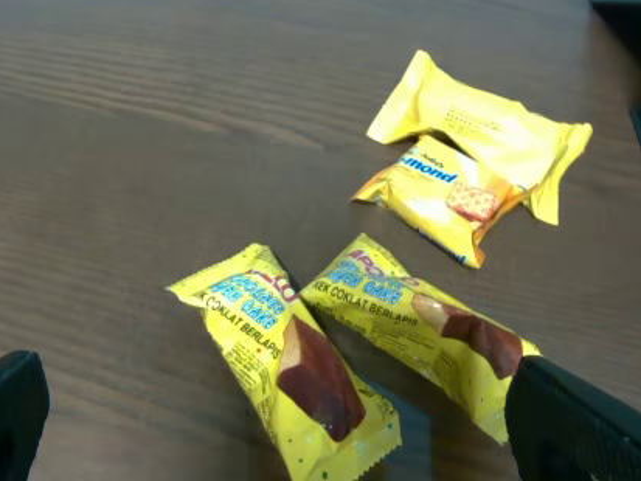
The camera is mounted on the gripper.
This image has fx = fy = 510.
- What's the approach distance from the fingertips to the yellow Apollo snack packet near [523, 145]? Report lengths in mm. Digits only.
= 194
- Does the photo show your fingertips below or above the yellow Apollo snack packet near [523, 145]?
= below
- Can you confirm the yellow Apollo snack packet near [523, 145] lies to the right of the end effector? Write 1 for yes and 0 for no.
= 1
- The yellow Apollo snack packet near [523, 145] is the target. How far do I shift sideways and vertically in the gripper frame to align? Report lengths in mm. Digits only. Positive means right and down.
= [139, 22]
